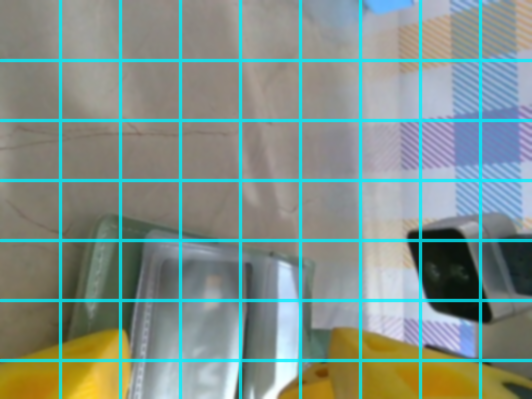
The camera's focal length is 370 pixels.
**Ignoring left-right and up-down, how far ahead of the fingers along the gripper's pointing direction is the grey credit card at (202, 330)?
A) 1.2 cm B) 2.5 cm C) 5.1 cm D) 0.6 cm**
B

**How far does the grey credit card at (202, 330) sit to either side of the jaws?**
0.8 cm to the left

